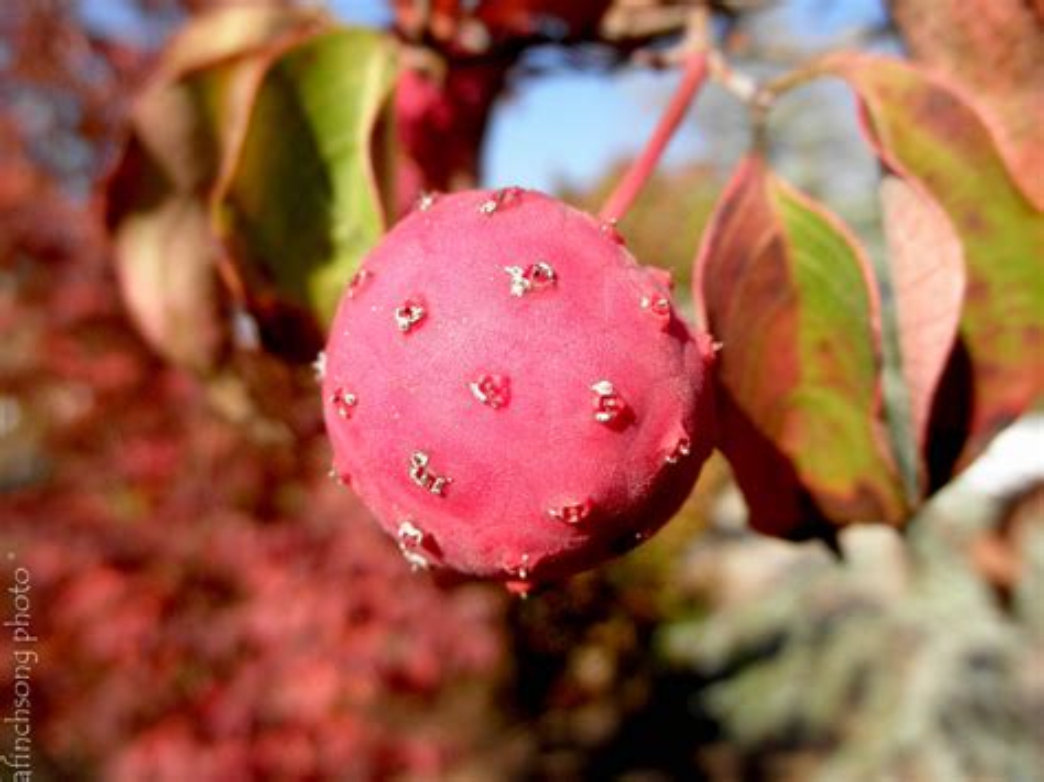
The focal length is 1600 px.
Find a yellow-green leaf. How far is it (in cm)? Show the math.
Position in the image: (311, 168)
Opposite edges: (283, 296), (342, 29)
Size in the image = sqrt((342 - 283)^2 + (296 - 29)^2) = 273 px
Physical size ≈ 2.1 cm
Distance = focal length * physical size / size in the image = 1600 * 2.1 / 273 = 12.3 cm
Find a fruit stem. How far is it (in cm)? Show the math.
Position in the image: (657, 139)
Opposite edges: (609, 221), (705, 51)
Size in the image = sqrt((705 - 609)^2 + (221 - 51)^2) = 195 px
Physical size ≈ 1.4 cm
Distance = focal length * physical size / size in the image = 1600 * 1.4 / 195 = 11.5 cm
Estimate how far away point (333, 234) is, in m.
0.12
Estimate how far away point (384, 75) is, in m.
0.13
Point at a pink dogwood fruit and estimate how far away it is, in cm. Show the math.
Position in the image: (514, 391)
Opposite edges: (386, 236), (646, 536)
Size in the image = sqrt((646 - 386)^2 + (536 - 236)^2) = 397 px
Physical size ≈ 2.4 cm
Distance = focal length * physical size / size in the image = 1600 * 2.4 / 397 = 9.7 cm
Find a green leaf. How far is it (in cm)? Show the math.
Position in the image: (798, 351)
Opposite edges: (749, 161), (842, 523)
Size in the image = sqrt((842 - 749)^2 + (523 - 161)^2) = 374 px
Physical size ≈ 2.6 cm
Distance = focal length * physical size / size in the image = 1600 * 2.6 / 374 = 11.1 cm
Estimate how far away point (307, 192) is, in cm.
12.5
